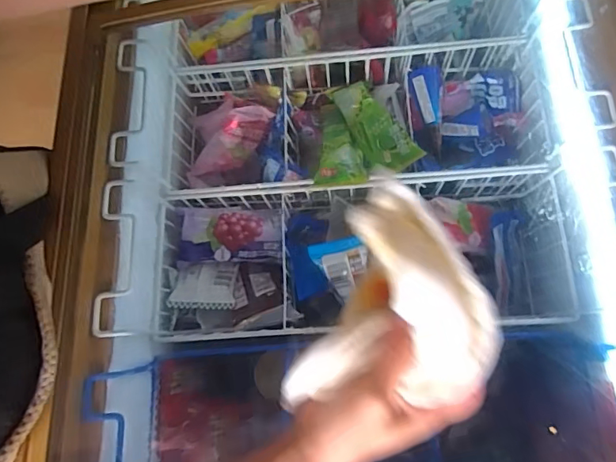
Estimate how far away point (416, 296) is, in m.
0.282
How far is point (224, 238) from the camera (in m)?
0.660
